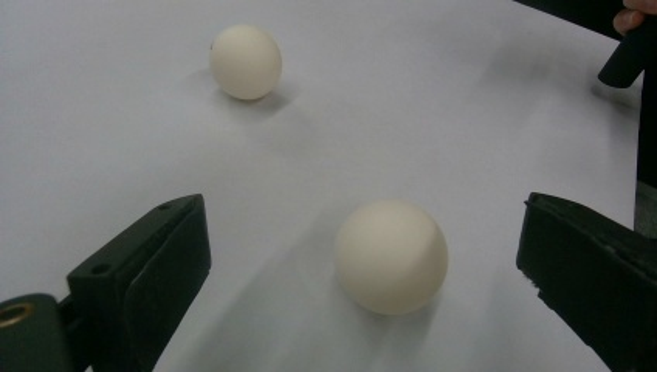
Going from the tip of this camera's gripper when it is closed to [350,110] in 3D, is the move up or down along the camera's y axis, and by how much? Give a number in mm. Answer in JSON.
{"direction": "up", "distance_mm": 54}

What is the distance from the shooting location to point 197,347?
0.110 meters

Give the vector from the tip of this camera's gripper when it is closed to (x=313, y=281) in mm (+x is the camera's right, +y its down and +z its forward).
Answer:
(-16, 30, 19)

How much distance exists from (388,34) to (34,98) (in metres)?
0.250

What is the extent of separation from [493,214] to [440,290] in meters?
0.058

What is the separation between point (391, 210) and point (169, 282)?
0.071 meters

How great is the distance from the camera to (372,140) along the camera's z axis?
0.637 ft

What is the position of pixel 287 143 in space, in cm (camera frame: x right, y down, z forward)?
(-2.2, -2.3, 18.1)

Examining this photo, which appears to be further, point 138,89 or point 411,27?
point 411,27

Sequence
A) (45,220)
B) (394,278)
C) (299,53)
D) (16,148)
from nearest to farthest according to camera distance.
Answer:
(394,278) → (45,220) → (16,148) → (299,53)

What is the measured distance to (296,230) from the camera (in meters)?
0.146

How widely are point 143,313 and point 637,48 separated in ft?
1.124

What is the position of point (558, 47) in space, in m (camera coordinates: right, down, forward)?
(0.234, -0.141, 0.339)

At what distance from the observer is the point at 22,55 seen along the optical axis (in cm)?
19.3

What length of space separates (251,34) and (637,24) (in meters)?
0.267

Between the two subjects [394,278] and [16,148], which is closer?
[394,278]

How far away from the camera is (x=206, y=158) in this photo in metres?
0.165

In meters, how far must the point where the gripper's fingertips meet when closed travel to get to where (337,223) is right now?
0.040

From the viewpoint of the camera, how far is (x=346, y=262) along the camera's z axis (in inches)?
4.46

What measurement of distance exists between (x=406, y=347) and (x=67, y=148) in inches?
6.75

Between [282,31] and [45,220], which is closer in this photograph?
[45,220]

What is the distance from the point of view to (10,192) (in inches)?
5.34

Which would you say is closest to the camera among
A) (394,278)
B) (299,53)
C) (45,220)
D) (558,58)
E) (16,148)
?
(394,278)

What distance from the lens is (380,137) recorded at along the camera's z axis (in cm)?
19.7

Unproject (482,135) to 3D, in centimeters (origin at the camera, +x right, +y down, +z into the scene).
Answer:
(9.9, -3.3, 21.6)

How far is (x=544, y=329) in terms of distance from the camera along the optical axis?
0.135 m

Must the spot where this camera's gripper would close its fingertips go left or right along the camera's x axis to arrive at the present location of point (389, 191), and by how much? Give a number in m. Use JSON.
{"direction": "right", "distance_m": 0.021}
